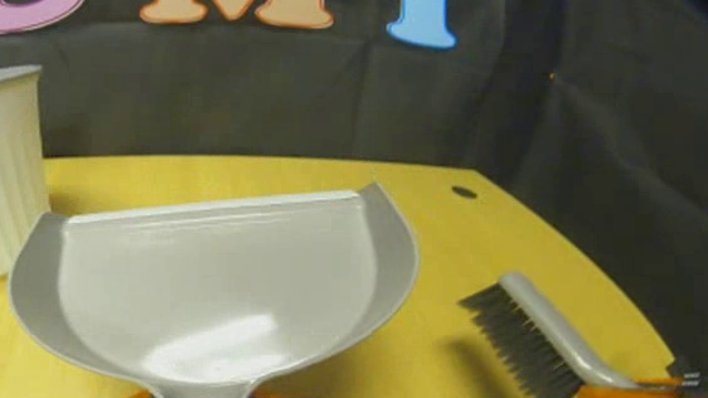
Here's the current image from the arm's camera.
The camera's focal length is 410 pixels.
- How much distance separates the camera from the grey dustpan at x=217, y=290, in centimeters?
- about 16.8 centimeters
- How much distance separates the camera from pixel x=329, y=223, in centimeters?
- about 20.5 centimeters
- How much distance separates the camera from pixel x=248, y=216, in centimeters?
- about 19.9 centimeters
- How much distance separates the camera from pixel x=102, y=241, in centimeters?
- about 17.1 centimeters
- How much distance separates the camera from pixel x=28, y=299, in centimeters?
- about 12.0 centimeters
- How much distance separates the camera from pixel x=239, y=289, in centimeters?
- about 17.1 centimeters
